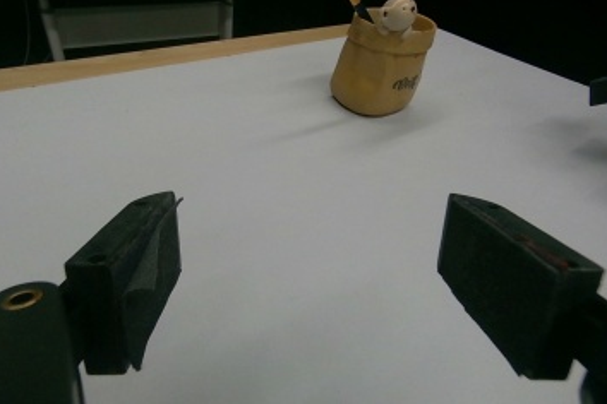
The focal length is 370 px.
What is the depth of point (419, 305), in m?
0.20
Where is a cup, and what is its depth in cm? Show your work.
Location: (381, 65)
Opposite edges: (342, 48), (420, 74)
Size in pixels = √((420 - 342)² + (74 - 48)²) = 82 px
Physical size ≈ 7.5 cm
Distance = focal length × physical size / size in pixels = 370 × 7.5 / 82 = 33.8 cm
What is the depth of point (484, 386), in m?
0.17
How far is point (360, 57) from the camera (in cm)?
32.5
